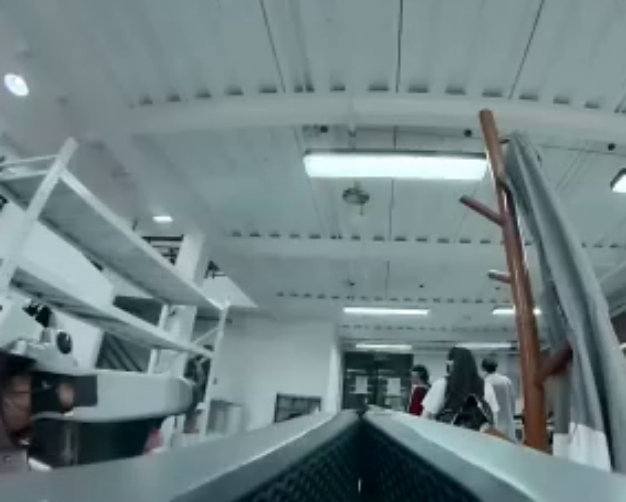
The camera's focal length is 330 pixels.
Question: Work out how far the point at (487,343) is from the camera's viewpoint.
Answer: Looks like 486 cm.

Question: How much distance lies between the point at (346,91) and the point at (372,208), point to point?
Answer: About 123 cm apart.

Question: Would you say the point at (372,208) or the point at (346,91) is farther from the camera?
Answer: Farther: the point at (372,208)

Question: For this image, determine the depth of the point at (155,262).
Answer: 193 cm.

Question: Based on this photo, what's the distance between the point at (472,38) and the point at (155,262)?
Answer: About 214 cm.

